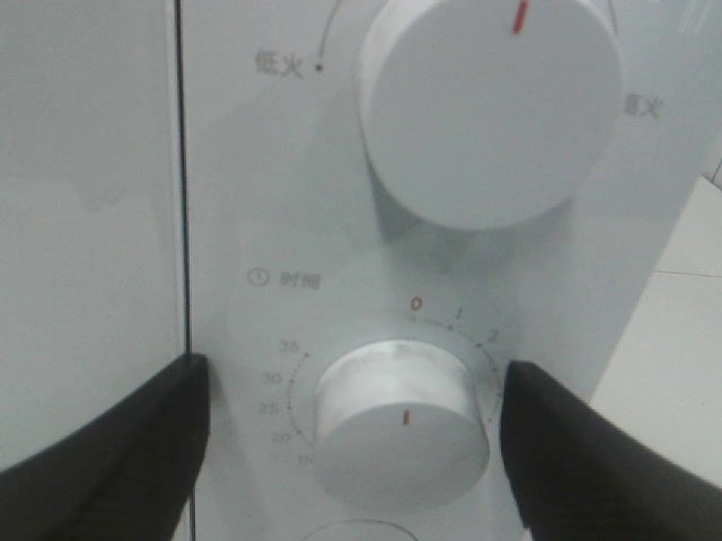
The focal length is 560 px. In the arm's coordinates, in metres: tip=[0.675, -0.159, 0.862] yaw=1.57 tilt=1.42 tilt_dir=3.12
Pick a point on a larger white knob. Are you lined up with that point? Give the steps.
Larger white knob: at (491, 107)
Going straight down, the gripper lands at: (362, 396)
Error right in the image ≈ 0.007 m
Error up in the image ≈ -0.013 m, ignoring height (the point only appears above the landing spot because of the viewpoint)
Image right, in the arm's axes = (cos(yaw), sin(yaw)) = (cos(1.57), sin(1.57)) = (0.001, 1.000)
Image up, in the arm's axes = (-sin(yaw), cos(yaw)) = (-1.000, 0.001)
Move = error right × image right + error up × image up = 0.007 × (0.001, 1.000) + (-0.013) × (-1.000, 0.001) = (0.013, 0.007) m
Goal = tip + move = (0.675, -0.159) + (0.013, 0.007) = (0.688, -0.152) m
Length of the move = √(0.013² + 0.007²) = 0.015 m
Lined up (within 0.02 m)? 0.015 < 0.02, so yes
